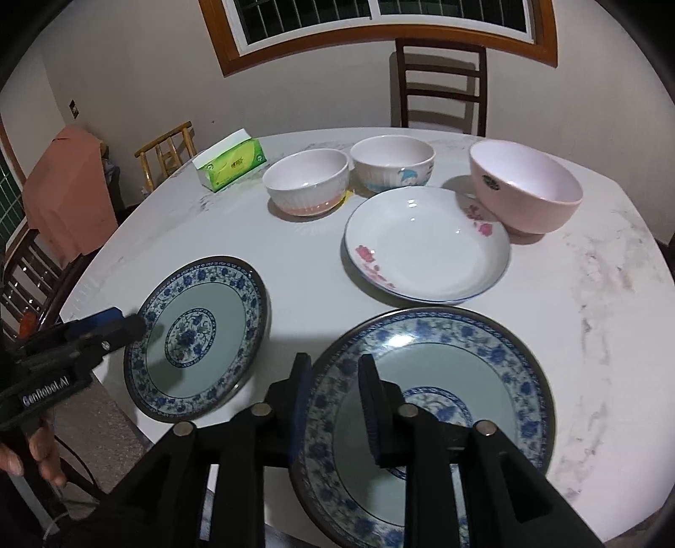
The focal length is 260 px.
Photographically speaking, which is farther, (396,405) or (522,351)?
(522,351)

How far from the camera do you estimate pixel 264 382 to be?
209 millimetres

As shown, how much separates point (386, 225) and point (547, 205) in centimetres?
18.4

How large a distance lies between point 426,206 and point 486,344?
182 millimetres

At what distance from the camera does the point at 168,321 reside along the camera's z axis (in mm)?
264

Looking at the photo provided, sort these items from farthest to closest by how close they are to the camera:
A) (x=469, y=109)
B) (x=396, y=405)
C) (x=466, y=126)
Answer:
(x=466, y=126), (x=469, y=109), (x=396, y=405)

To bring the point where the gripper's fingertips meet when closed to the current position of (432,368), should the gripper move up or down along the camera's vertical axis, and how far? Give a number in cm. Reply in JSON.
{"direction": "down", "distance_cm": 2.3}

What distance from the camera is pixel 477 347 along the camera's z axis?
18.0cm

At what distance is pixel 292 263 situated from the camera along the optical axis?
0.290 metres

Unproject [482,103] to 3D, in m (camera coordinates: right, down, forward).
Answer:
(0.558, -0.707, 0.654)

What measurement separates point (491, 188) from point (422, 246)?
10.2 centimetres

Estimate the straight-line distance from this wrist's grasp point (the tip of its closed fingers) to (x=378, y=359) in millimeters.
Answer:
76

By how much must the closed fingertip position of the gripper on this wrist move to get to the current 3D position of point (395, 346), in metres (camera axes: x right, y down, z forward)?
(0.048, 0.007, 0.068)

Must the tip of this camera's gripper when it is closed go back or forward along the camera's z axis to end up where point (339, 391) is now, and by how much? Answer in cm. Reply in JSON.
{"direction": "forward", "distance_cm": 5.4}

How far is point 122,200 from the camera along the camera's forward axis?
6.270 ft

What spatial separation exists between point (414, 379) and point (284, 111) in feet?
4.279

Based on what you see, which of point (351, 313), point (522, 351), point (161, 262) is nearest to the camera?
point (522, 351)

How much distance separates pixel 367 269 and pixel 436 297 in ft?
0.228

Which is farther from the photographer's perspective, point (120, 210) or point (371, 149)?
point (120, 210)

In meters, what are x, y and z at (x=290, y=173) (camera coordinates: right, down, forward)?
(-0.062, -0.171, 0.346)

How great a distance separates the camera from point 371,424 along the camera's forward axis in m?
0.075

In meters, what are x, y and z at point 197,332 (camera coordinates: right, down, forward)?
(-0.145, 0.044, 0.248)

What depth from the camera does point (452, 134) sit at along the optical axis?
458 mm

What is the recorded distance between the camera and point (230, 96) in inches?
38.91

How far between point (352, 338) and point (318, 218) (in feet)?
0.626

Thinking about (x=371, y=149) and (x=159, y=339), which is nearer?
(x=159, y=339)

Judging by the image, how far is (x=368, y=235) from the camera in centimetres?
27.7
